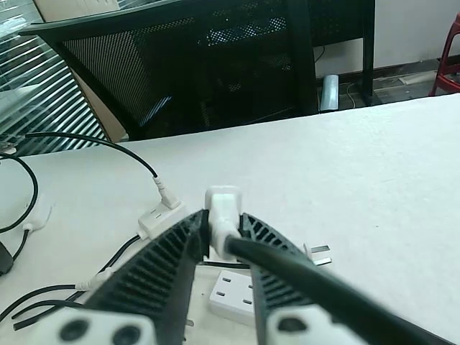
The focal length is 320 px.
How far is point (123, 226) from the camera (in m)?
0.36
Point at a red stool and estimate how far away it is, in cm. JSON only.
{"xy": [449, 50], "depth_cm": 174.6}
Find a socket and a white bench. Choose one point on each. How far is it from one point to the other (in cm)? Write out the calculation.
Socket: at (233, 290), depth ≈ 24.9 cm
White bench: at (374, 159), depth ≈ 36.6 cm
Difference in the image plane ≈ 18.9 cm
Depth difference = 36.6 - 24.9 = 11.7 cm
Total distance = sqrt(difference in the image plane^2 + depth difference^2) = sqrt(18.9^2 + 11.7^2) = 22.2 cm
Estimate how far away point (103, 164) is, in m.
0.48
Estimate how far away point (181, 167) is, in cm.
43.4
